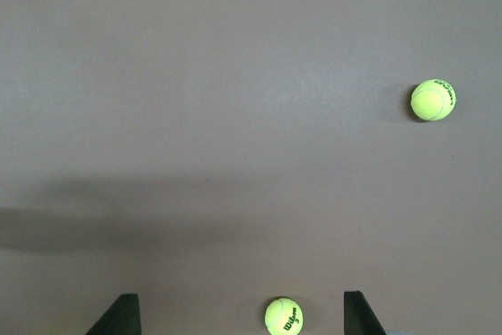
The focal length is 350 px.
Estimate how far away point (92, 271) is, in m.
0.637
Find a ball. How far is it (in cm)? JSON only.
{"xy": [434, 98], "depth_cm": 54.8}
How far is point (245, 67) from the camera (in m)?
0.592
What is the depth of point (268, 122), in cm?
60.6
